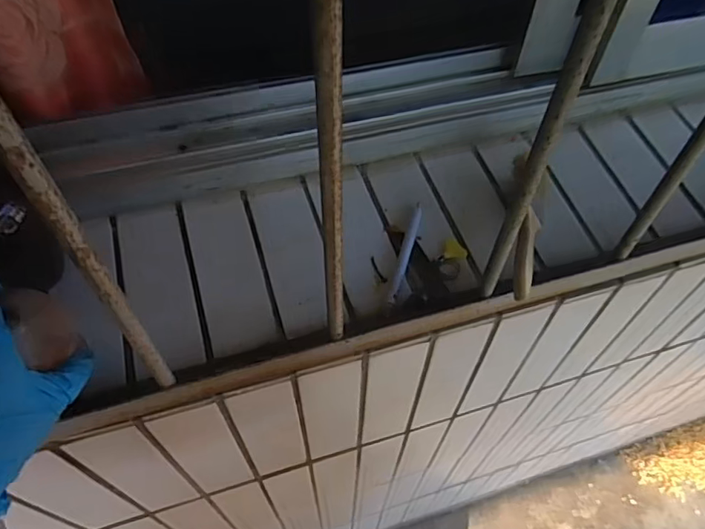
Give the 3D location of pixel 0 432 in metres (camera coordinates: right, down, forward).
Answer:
(-0.196, 0.094, 0.288)

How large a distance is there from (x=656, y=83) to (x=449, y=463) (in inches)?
27.15

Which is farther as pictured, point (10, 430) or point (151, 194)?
point (151, 194)

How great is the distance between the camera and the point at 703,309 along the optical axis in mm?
645

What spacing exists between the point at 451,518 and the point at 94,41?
4.325ft

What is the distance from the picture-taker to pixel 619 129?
0.642 meters

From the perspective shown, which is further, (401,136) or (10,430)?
(401,136)

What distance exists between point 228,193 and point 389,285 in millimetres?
198

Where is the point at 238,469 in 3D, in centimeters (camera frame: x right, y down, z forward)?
(-13.9, 25.2, 62.5)

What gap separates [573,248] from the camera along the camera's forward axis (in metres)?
0.537

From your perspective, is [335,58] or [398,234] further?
[398,234]

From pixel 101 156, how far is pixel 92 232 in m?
0.074

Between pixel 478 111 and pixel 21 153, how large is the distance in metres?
0.474

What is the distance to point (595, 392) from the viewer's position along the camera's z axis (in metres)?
0.852

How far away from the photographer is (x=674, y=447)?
5.075ft

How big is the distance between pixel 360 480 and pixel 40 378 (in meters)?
0.637

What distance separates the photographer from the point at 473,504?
140.6 cm

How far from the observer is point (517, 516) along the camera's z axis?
140.7 centimetres

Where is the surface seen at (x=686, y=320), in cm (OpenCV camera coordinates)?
(43.0, 7.2, 66.1)

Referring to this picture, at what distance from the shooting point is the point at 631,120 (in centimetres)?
65.1

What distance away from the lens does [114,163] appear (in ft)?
1.705

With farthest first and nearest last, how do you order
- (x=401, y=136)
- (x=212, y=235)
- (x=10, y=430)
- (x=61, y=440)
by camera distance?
1. (x=401, y=136)
2. (x=212, y=235)
3. (x=61, y=440)
4. (x=10, y=430)

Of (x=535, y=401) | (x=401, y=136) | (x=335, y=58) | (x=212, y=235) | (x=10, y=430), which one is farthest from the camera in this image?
(x=535, y=401)
